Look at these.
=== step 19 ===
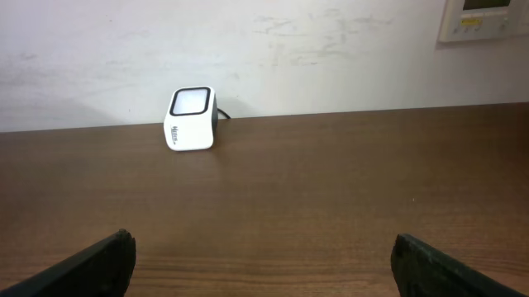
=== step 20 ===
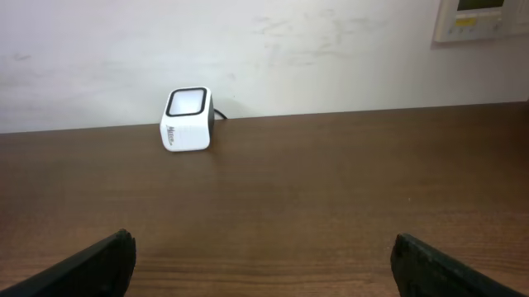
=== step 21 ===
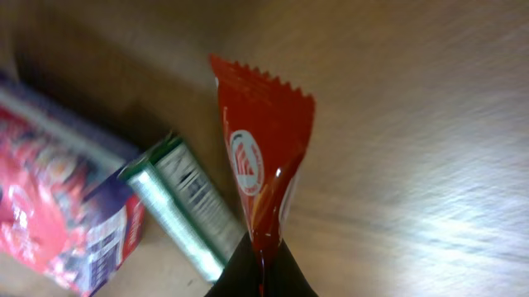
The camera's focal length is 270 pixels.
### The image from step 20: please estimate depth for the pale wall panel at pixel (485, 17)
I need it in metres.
0.519m

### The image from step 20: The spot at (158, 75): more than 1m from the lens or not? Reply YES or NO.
NO

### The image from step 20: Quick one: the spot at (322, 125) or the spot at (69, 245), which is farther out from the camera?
the spot at (322, 125)

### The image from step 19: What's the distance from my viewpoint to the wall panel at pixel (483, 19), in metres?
0.516m

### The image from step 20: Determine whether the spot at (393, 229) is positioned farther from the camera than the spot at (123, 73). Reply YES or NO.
NO

